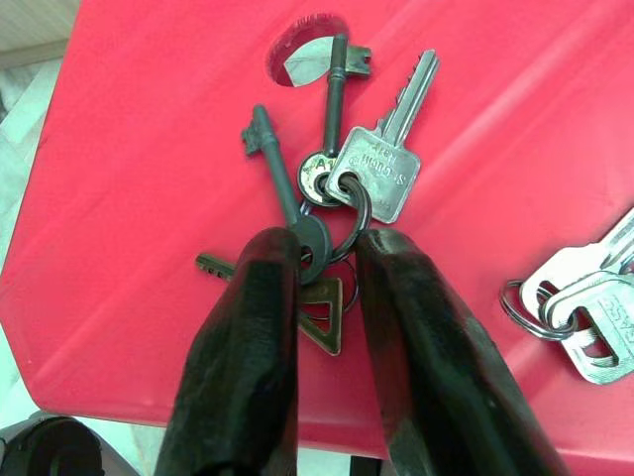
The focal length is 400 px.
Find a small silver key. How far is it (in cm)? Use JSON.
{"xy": [374, 154], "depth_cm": 11.5}
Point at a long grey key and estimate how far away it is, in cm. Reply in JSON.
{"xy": [309, 228], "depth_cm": 12.0}
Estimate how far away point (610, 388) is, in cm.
8.7
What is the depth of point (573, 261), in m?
0.094
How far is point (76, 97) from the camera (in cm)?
18.0
